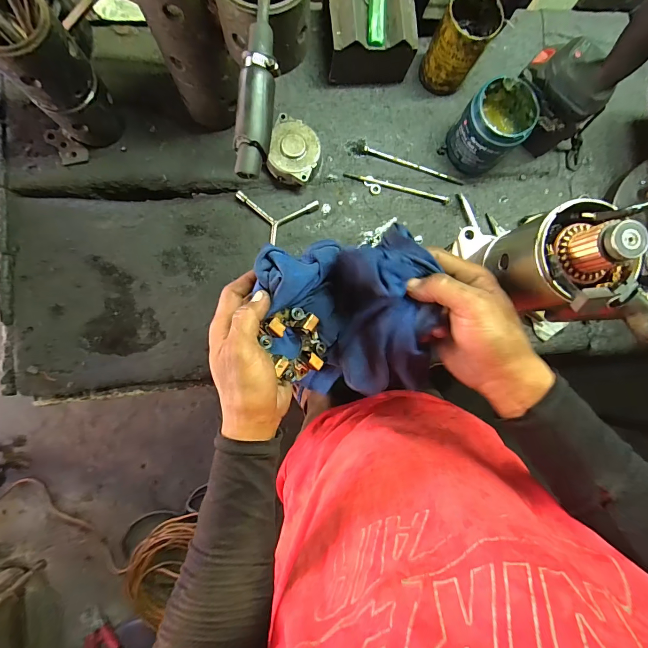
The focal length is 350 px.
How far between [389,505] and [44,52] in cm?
54.8

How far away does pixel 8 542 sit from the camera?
1.295 m

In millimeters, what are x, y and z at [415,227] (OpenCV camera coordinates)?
(147, -154, 546)

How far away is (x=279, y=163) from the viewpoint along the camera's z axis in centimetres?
49.0

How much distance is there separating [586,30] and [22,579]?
2.106 metres

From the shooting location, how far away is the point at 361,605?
234mm

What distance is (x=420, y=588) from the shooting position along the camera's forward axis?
0.225m

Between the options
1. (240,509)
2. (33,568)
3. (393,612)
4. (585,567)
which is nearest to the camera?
(393,612)

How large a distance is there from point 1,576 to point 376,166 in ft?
5.329

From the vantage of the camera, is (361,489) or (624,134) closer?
(361,489)

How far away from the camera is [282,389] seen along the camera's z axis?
339 millimetres

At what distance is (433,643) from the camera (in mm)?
190

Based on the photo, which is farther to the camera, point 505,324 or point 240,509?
point 240,509

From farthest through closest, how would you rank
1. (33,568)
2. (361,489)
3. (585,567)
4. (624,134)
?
(33,568), (624,134), (361,489), (585,567)

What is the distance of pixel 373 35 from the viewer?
45.3 cm

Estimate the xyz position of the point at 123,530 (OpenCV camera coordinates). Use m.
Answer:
(-0.718, 0.739, 1.352)

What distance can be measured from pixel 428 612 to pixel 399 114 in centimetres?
60.5

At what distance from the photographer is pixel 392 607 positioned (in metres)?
0.217

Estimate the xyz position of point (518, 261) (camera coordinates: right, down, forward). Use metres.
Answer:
(0.160, -0.052, 0.279)

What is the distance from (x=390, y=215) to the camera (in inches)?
21.18

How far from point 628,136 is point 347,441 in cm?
69.6

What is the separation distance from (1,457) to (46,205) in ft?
4.097

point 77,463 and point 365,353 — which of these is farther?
point 77,463
